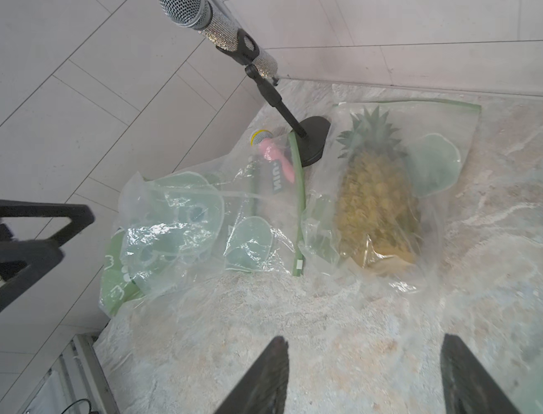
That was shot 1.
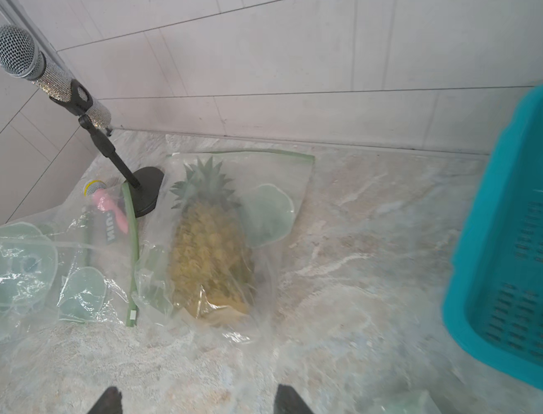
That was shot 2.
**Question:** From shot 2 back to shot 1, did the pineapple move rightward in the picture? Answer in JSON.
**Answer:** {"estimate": "yes"}

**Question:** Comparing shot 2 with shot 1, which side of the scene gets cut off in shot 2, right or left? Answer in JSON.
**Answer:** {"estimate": "left"}

